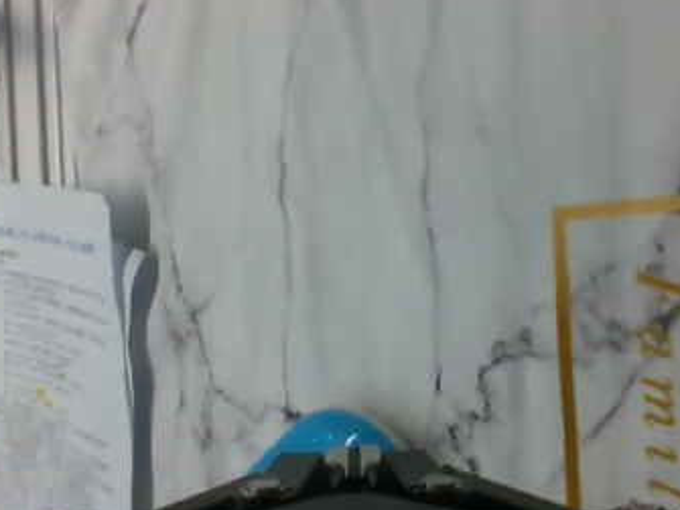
- In this picture, how far from the camera is the point at (250,210) (cm)?
- Approximately 45.0cm.
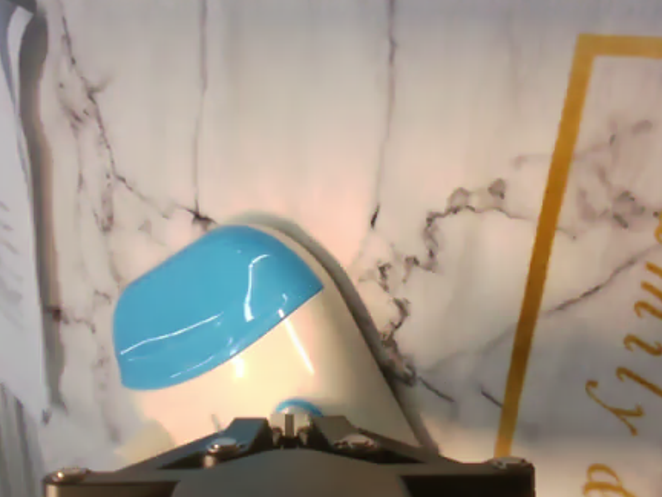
- In this picture, how far from the camera is the point at (236,353) (cm)?
- Approximately 27.7cm.
